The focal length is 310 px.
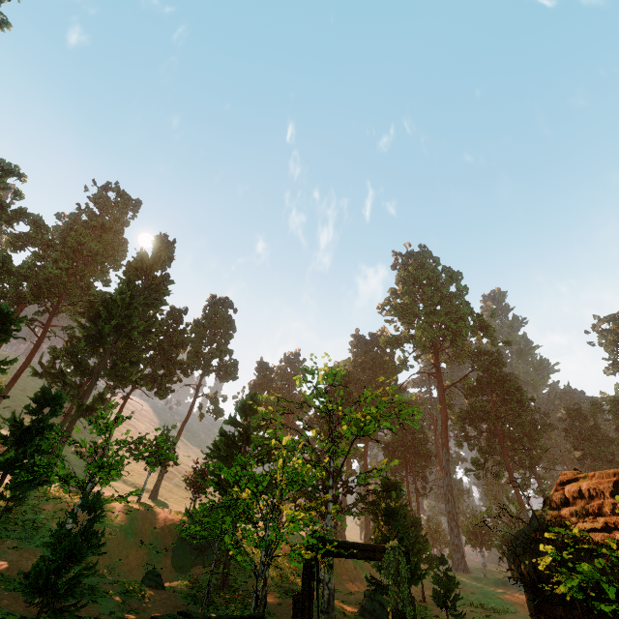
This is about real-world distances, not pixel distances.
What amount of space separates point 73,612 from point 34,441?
13.3 m

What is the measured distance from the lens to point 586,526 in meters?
9.80

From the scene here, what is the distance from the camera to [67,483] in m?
12.9

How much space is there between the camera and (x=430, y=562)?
27625mm

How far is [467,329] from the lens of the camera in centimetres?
4500

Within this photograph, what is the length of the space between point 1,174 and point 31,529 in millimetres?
34594

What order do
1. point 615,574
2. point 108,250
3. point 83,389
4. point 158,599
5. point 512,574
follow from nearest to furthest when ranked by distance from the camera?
point 615,574
point 512,574
point 158,599
point 83,389
point 108,250

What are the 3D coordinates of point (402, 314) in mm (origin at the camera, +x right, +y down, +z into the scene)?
(17359, 989, 57562)

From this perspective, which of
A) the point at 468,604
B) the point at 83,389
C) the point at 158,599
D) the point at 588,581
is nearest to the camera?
the point at 588,581

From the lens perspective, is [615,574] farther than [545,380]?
No

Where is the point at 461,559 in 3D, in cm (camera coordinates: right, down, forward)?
(1801, 2956, 3659)

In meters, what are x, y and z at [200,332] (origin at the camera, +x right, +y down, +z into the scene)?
(-16.12, 3.37, 45.84)

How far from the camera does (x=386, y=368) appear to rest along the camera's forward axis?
5681 cm

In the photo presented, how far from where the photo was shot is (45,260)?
114ft

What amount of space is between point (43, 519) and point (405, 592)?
26395 millimetres

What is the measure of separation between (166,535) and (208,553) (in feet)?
12.6

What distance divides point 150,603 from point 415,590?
2690cm

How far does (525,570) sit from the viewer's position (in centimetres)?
1070

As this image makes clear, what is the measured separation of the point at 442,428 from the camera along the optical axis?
153 ft

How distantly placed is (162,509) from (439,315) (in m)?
43.6

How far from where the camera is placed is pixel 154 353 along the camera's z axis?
42344 mm

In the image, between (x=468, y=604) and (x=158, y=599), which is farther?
(x=468, y=604)

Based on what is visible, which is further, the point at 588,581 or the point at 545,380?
the point at 545,380
